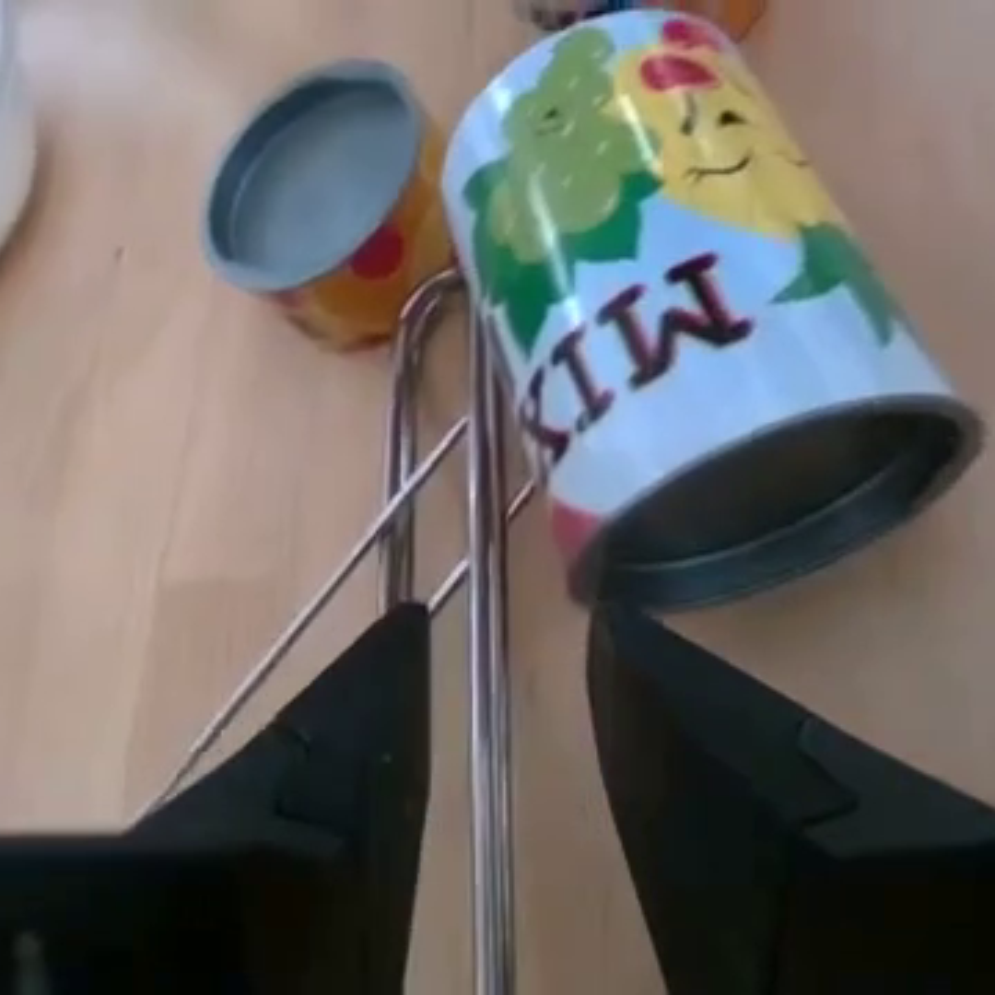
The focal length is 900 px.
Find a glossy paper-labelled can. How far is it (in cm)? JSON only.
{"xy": [747, 424], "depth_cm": 11.4}
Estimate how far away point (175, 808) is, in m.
0.060
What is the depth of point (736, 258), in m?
0.125
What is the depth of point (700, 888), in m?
0.075
